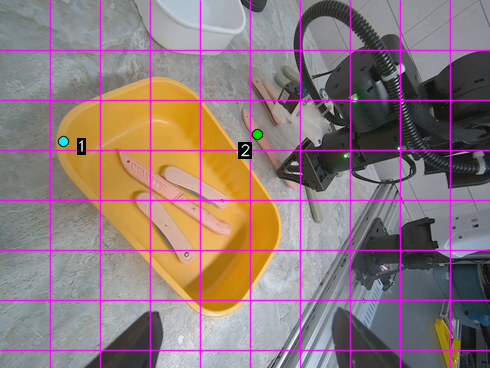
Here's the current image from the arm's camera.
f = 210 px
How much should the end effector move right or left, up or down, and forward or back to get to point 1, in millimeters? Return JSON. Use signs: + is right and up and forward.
{"right_mm": -153, "up_mm": 48, "forward_mm": 114}
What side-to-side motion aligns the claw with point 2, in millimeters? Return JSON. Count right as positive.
{"right_mm": 16}
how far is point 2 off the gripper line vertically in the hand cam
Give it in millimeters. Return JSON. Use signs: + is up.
{"up_mm": 8}
